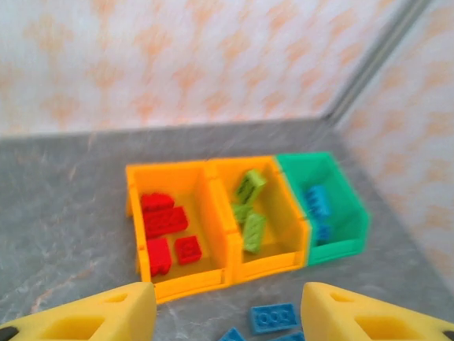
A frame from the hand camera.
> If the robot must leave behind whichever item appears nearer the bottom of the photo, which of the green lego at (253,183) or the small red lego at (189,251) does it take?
the green lego
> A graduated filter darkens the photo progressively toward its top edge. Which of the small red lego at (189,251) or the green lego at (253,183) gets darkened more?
the green lego
